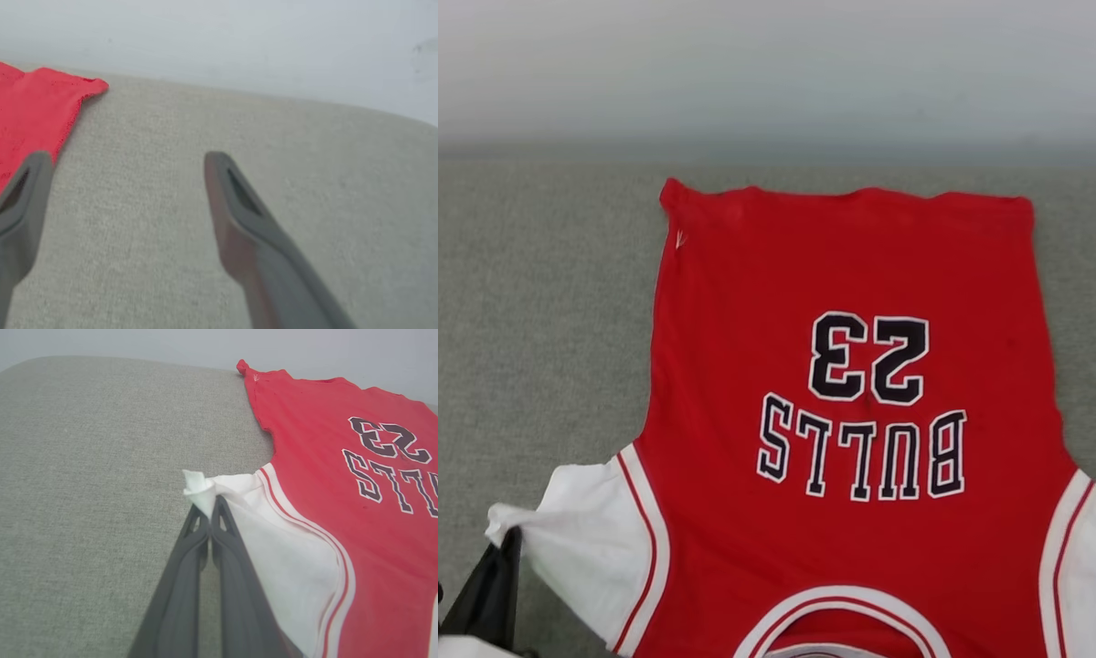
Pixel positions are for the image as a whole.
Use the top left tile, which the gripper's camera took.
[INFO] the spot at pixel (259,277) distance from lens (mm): 80
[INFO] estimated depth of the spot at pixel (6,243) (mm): 72
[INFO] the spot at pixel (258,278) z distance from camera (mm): 80
